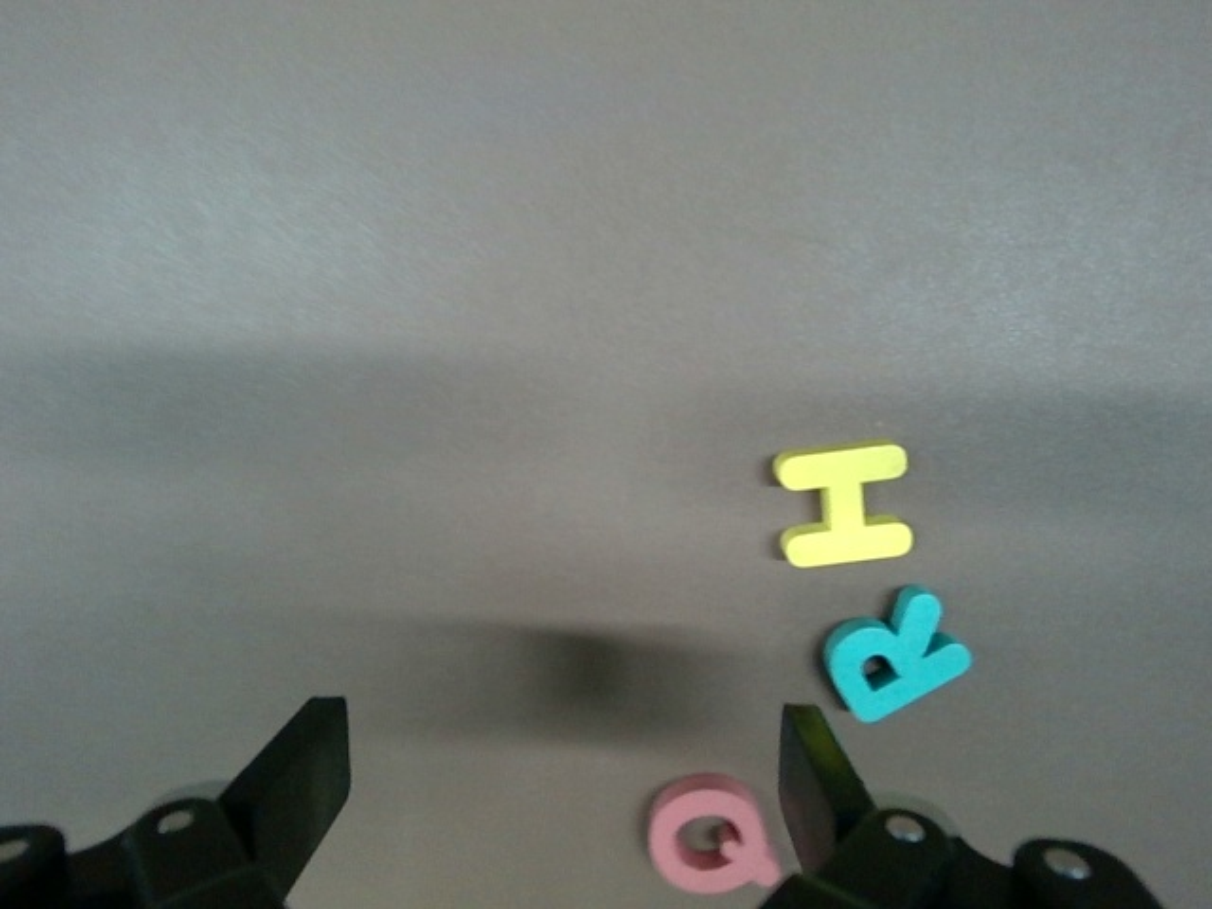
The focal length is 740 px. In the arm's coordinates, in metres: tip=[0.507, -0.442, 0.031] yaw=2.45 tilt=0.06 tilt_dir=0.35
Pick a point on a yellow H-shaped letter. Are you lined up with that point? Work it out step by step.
Yellow H-shaped letter: pixel (847, 534)
Going straight down, the gripper lands at: (579, 667)
Gap right in the picture ≈ 0.069 m
Gap up in the picture ≈ 0.039 m
Picture right, in the arm's axes = (cos(yaw), sin(yaw)) = (cos(2.45), sin(2.45)) = (-0.770, 0.638)
Picture up, in the arm's axes = (-sin(yaw), cos(yaw)) = (-0.638, -0.770)
Move = gap right * picture right + gap up * picture up = 0.069 * (-0.770, 0.638) + 0.039 * (-0.638, -0.770) = (-0.078, 0.014) m
Target = tip + move = (0.507, -0.442) + (-0.078, 0.014) = (0.429, -0.428) m
Length of the move = sqrt((-0.078)^2 + 0.014^2) = 0.079 m
Lined up (within 0.02 m)? 0.079 >= 0.02, so no
